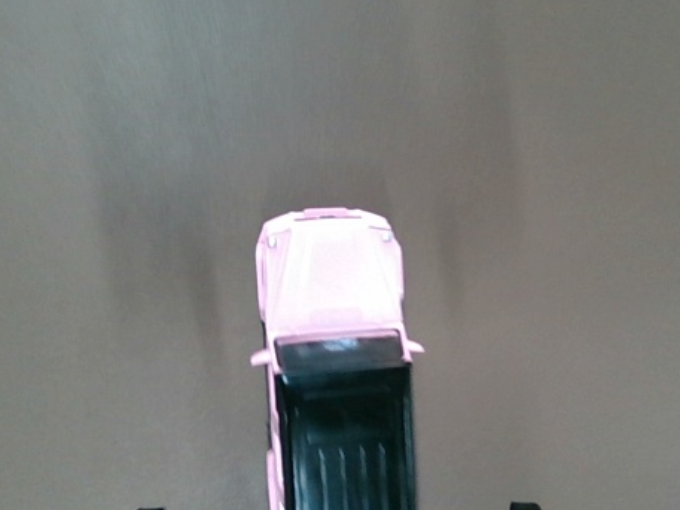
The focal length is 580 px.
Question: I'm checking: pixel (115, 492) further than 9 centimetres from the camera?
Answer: Yes.

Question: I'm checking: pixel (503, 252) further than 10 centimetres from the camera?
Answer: Yes.

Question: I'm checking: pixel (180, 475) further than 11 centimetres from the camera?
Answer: Yes.

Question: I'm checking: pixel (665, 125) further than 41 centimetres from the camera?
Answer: No.

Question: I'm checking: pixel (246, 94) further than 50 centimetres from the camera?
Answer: No.

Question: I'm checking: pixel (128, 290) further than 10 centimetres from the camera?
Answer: Yes.

